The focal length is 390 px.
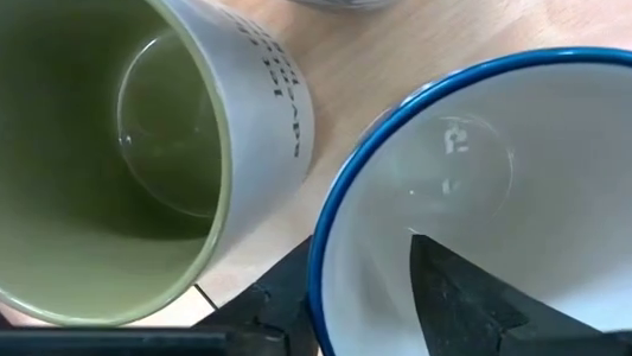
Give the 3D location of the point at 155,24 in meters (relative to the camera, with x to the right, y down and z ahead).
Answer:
(-0.065, -0.062, 0.160)

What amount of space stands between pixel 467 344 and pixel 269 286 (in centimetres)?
3.9

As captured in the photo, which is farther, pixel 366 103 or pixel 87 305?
pixel 366 103

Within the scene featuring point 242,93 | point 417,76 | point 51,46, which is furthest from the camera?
point 417,76

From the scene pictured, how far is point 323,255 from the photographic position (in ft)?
0.250

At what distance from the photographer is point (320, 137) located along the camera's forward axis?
170 mm

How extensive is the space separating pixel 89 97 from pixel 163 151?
35mm

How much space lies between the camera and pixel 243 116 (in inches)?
3.66

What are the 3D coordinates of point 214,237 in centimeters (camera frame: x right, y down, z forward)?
(-2.4, 1.4, 9.1)

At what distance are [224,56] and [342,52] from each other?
0.080 m

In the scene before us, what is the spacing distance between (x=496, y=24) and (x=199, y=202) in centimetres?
14.8

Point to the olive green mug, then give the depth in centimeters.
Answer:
[88, 147], 15.9 centimeters

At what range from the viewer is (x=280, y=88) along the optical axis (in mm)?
123

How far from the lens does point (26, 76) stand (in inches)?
5.04

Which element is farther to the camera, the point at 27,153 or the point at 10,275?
the point at 27,153

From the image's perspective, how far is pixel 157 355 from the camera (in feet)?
0.116

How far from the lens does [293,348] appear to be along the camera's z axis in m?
0.061

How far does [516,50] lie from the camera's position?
14.7 centimetres
